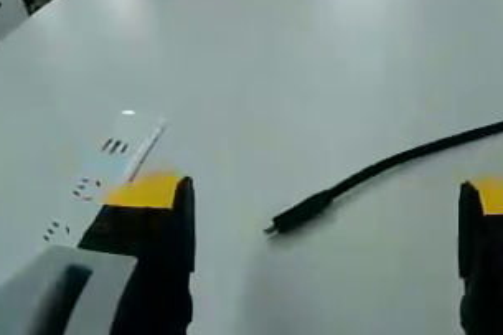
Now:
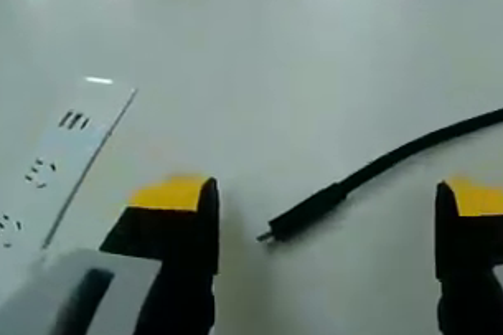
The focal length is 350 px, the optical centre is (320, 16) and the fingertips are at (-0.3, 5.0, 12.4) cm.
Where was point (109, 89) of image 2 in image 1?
[141, 120]
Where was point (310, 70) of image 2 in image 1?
[320, 100]
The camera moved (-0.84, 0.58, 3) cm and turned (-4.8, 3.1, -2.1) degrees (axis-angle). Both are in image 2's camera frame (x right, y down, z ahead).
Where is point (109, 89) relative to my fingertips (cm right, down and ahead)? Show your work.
Match in image 1: (141, 120)
Lens distortion: too large to triangulate
Estimated depth ≈ 19.4 cm
Right of the camera ≈ -13.7 cm
Down from the camera ≈ 4.8 cm
Offset = (right, down, depth) − fingertips = (-13.7, 4.8, 19.4) − (-0.3, 5.0, 12.4) = (-13.4, -0.2, 7.0) cm
Is that point where the fingertips would close? no
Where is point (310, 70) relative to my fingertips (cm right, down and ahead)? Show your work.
Match in image 1: (320, 100)
Lens distortion: too large to triangulate
Estimated depth ≈ 19.4 cm
Right of the camera = (x − centre x) × depth / focal length = (310 − 320) × 19.4 / 350 = -0.6 cm
Down from the camera = (y − centre y) × depth / focal length = (70 − 16) × 19.4 / 350 = 3.0 cm
Offset = (right, down, depth) − fingertips = (-0.6, 3.0, 19.4) − (-0.3, 5.0, 12.4) = (-0.3, -2.0, 7.0) cm
Is that point where the fingertips would close? no
